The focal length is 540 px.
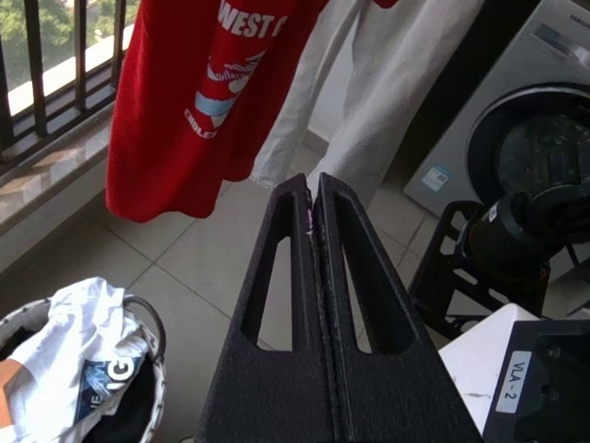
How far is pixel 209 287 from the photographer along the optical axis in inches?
57.86

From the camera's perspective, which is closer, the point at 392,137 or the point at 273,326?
the point at 392,137

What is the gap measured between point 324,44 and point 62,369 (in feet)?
2.455

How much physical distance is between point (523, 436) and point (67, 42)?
1238mm

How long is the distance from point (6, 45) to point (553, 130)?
1.383m

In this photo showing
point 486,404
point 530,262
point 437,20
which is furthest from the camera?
point 437,20

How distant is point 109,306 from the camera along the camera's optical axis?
100.7cm

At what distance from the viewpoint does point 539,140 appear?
1540 millimetres

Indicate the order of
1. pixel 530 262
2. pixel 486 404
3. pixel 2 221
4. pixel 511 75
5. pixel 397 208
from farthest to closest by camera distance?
pixel 397 208, pixel 511 75, pixel 2 221, pixel 530 262, pixel 486 404

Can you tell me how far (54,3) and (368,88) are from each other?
2.252ft

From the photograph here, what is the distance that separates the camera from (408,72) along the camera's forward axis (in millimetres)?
875

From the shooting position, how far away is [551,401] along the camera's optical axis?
0.907 ft

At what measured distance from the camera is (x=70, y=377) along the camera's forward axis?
3.057ft

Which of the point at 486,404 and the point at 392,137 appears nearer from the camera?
the point at 486,404

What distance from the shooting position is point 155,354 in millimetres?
997

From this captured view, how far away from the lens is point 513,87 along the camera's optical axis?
56.47 inches

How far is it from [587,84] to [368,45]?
0.742 m

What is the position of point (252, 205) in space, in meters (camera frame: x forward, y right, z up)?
(1.672, -0.138, 0.053)

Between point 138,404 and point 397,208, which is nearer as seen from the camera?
point 138,404

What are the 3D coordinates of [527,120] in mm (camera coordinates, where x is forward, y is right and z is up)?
(1477, 629, 277)

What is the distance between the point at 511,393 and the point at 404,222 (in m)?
1.569

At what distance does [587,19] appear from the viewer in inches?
49.33

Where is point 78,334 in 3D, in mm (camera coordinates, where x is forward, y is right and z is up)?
(975, -407, -211)
